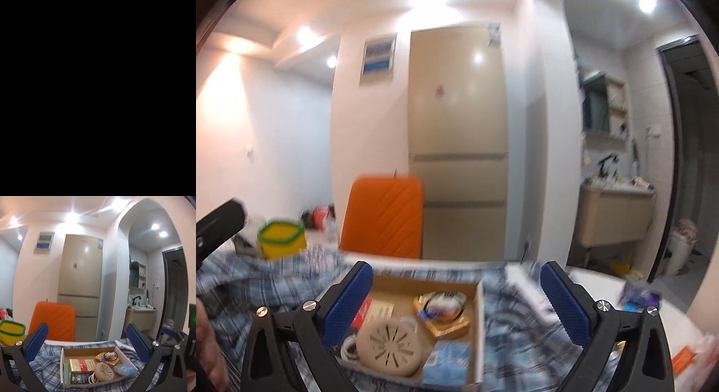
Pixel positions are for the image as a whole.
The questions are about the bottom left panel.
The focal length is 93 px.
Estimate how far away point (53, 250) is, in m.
1.45
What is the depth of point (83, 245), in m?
1.07
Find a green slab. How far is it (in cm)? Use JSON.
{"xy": [66, 372], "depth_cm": 22.2}
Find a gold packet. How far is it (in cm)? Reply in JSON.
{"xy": [109, 360], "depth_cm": 28.3}
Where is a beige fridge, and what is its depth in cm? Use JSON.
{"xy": [81, 289], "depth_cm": 109.2}
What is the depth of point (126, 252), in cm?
129.8
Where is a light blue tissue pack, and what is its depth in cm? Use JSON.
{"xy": [124, 369], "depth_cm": 20.1}
